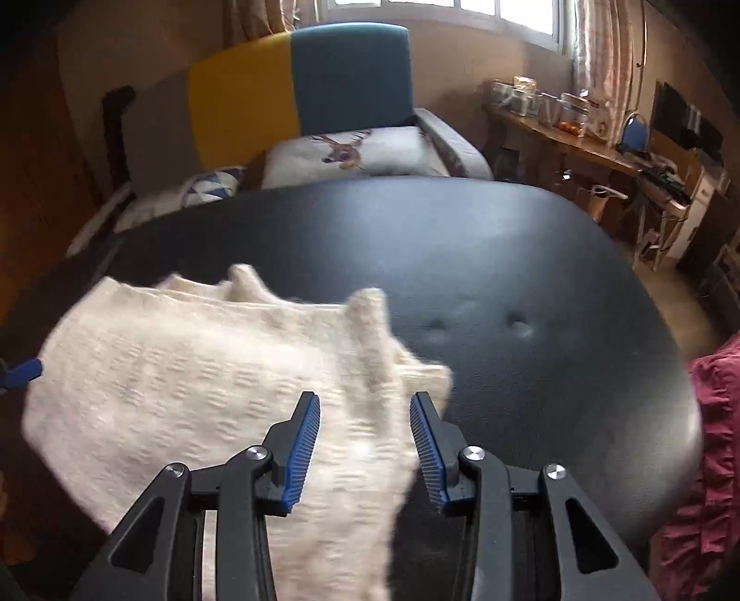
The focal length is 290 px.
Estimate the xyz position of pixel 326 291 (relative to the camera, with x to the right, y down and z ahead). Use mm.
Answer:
(-40, -32, 302)

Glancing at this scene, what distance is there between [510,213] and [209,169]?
3.229ft

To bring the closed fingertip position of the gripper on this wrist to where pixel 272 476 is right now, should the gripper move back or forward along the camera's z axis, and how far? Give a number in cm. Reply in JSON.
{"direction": "back", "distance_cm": 5.8}

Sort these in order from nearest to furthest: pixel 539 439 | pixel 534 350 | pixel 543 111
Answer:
pixel 539 439 → pixel 534 350 → pixel 543 111

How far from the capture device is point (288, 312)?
24.8 centimetres

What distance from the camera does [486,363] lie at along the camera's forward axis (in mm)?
236

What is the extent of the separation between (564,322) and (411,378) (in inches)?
7.40

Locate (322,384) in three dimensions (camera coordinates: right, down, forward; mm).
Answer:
(-31, 47, 207)

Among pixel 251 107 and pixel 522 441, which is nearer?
pixel 522 441

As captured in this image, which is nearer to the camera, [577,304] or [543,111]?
[577,304]

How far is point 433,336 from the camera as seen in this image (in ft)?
0.85

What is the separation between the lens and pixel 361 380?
0.21 meters

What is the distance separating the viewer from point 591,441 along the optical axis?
0.17m

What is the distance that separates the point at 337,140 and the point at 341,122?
0.385 ft

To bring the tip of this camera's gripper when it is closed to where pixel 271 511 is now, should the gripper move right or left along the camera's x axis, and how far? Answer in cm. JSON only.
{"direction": "left", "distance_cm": 2.7}

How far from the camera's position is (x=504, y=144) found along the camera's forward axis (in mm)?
986

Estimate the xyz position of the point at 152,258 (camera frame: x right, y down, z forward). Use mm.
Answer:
(-375, -112, 394)

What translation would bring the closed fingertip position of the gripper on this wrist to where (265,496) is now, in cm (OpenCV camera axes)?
(-2.8, 1.1, -6.6)

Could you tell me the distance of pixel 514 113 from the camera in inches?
30.17

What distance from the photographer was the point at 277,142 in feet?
2.58

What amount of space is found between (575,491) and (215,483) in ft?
0.34

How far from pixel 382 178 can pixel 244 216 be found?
0.24 meters

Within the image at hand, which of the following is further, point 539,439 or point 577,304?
point 577,304

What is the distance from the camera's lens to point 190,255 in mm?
377

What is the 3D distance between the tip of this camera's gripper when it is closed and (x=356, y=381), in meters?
0.08

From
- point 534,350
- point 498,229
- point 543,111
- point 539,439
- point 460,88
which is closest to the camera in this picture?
point 539,439

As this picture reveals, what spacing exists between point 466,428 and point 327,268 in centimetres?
22.6
